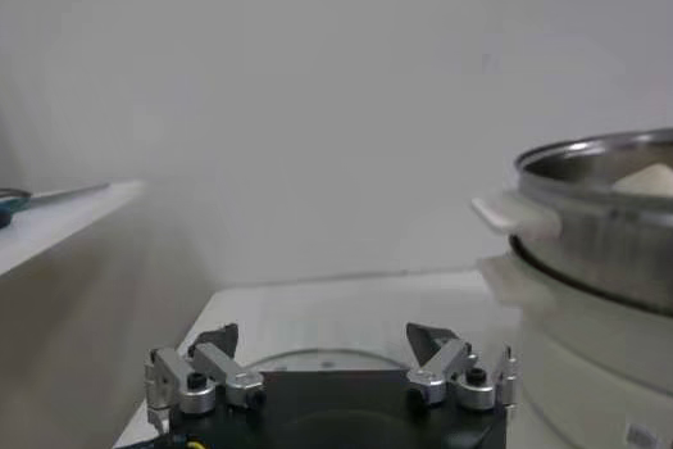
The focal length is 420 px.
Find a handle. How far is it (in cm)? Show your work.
Position in the image: (515, 216)
Edges: (472, 207), (559, 219)
Size in pixels = sqrt((559 - 472)^2 + (219 - 207)^2) = 88 px
Physical size: about 6.7 cm
Depth = focal length * physical size / size in pixels = 420 * 6.7 / 88 = 32.0 cm
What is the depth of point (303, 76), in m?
0.615
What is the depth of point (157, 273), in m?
0.738
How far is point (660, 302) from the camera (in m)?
0.243
